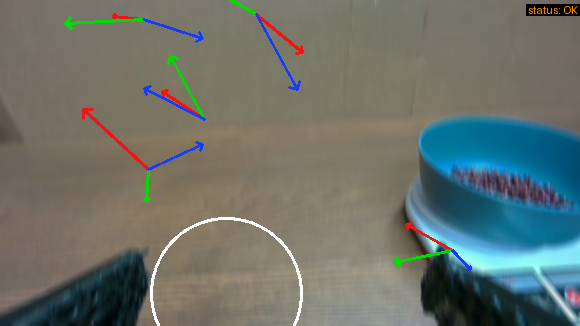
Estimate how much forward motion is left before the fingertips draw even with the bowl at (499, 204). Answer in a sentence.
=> The forward distance from the fingertips along the tool axis to the bowl at (499, 204) is 0.117 metres.
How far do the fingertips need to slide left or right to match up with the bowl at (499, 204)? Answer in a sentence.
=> The lateral move that lines the hand up with the bowl at (499, 204) is 0.160 metres right.
